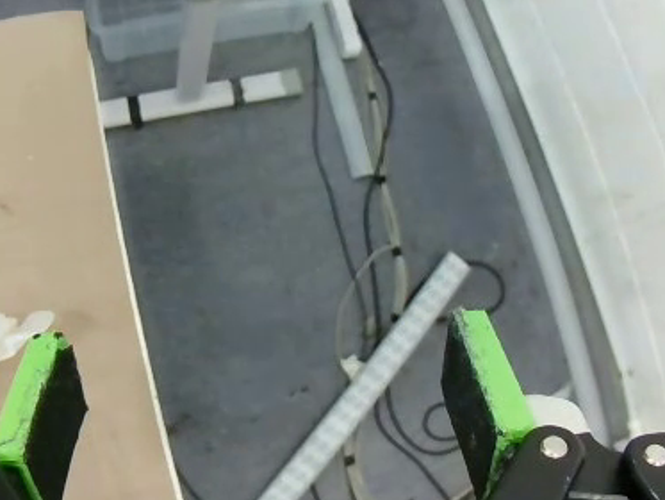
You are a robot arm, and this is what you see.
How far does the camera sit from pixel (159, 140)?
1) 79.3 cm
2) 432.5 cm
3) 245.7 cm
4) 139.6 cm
4
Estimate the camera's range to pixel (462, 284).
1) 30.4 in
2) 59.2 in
2
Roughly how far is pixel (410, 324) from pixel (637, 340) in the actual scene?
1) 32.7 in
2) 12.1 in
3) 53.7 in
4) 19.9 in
4
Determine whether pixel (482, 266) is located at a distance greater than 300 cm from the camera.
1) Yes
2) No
2
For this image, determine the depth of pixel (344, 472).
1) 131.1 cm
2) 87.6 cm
1
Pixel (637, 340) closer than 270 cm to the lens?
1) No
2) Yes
2
